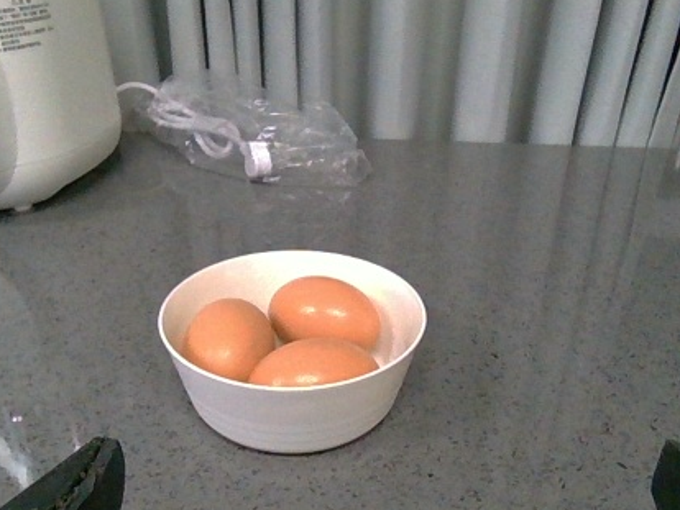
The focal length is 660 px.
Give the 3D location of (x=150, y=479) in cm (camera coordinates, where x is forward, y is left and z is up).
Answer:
(26.0, 7.8, -9.3)

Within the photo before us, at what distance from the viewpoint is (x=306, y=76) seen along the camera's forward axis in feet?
2.267

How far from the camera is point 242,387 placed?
0.801 feet

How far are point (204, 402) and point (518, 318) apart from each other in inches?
7.83

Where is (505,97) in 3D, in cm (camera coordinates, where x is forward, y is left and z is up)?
(70.7, -17.3, 16.4)

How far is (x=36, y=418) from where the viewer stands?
29.2 cm

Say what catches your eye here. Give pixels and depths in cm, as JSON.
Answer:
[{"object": "round white bowl", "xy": [293, 412], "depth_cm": 25.1}]

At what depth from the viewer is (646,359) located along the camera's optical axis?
349 millimetres

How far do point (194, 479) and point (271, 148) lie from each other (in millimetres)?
370

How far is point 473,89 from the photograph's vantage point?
0.708 meters

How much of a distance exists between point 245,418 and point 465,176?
0.412m

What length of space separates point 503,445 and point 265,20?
1.707 ft

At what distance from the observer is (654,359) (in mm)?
349

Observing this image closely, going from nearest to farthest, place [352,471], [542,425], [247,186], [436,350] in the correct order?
1. [352,471]
2. [542,425]
3. [436,350]
4. [247,186]

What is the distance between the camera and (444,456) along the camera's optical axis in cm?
27.7

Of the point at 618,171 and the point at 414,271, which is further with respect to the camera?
the point at 618,171

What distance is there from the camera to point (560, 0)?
666 mm

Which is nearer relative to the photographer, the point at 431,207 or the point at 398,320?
the point at 398,320
